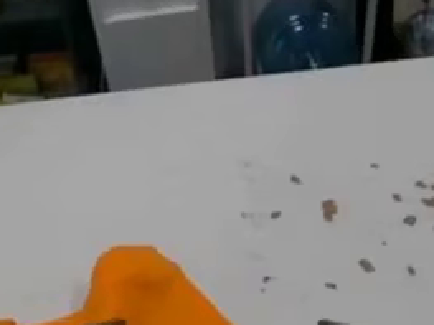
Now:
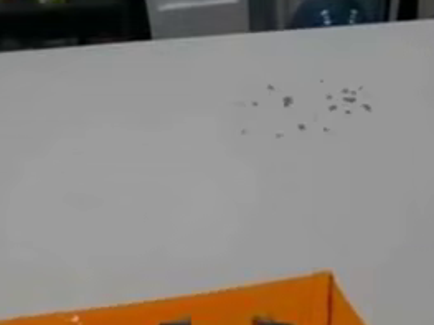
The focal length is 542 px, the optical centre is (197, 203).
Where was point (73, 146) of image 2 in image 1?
out of view
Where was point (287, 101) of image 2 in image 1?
[332, 213]
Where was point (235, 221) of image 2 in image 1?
out of view
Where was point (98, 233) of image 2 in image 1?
out of view
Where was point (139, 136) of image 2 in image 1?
[81, 298]
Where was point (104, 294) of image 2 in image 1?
out of view
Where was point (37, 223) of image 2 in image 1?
out of view
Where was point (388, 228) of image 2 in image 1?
out of view
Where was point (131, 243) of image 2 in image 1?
out of view
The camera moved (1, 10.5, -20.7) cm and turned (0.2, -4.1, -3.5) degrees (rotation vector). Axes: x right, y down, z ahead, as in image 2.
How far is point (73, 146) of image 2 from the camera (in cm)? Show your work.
Same point in image 1: out of view, so can't triangulate
Estimated depth ~ 47.9 cm
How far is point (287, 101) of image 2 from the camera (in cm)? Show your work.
Same point in image 1: (332, 213)
Lens distortion: small
With the camera's turn undone = (332, 213) rotated by (-0.2, 4.1, 3.5) degrees = (373, 225)
Disparity in y = 225 - 101 = 124 px
Pixels from centre = 225 - 203 = 22 px
Depth = (focal length * move down - pixels from centre * move ahead) / disparity = (542 * 10.5 - 22 * (-20.7)) / 124 = (5691 - (-455.4)) / 124 = 6146.4 / 124 = 49.6 cm
